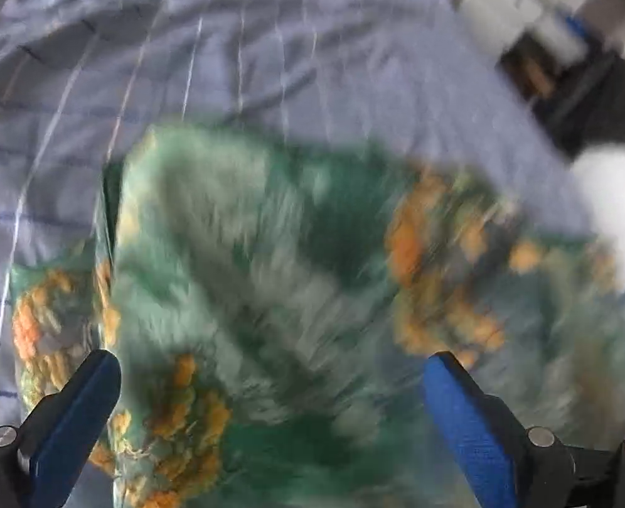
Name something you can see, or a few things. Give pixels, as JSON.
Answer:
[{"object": "garment", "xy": [273, 333]}]

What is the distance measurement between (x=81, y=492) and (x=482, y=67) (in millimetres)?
1031

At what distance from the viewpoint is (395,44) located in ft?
1.945

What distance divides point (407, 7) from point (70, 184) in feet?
2.932

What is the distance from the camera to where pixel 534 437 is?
6.9 cm

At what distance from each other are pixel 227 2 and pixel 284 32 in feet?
0.259

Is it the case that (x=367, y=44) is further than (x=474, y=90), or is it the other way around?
(x=474, y=90)

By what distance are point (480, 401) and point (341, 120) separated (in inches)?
13.38

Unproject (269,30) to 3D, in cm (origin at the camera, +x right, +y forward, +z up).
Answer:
(-4.4, 39.6, 25.9)

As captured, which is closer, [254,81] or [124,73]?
[124,73]

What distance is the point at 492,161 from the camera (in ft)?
1.574

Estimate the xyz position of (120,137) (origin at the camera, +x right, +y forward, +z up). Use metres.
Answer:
(-0.133, 0.240, 0.082)

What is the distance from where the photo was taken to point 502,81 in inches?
32.95

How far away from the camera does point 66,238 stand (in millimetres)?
188

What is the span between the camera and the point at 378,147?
38.5cm

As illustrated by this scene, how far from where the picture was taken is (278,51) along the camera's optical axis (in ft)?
1.254

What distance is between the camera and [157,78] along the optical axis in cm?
28.1

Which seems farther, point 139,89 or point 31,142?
point 139,89
